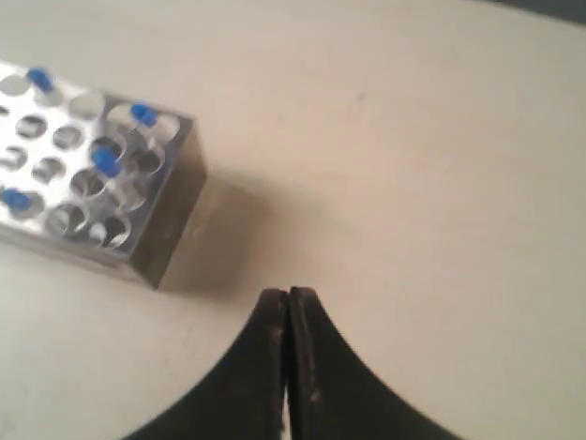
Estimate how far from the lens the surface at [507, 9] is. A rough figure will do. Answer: ~0.51 metres.
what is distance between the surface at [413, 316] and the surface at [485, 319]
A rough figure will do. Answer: ~0.06 metres.
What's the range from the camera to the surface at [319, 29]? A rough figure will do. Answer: ~0.48 metres.
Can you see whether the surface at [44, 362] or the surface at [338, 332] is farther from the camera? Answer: The surface at [44, 362].
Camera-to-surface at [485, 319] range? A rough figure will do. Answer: ~0.37 metres.
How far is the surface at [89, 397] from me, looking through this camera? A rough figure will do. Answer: ~0.32 metres.
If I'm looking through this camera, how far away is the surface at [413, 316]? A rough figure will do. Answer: ~0.36 metres.
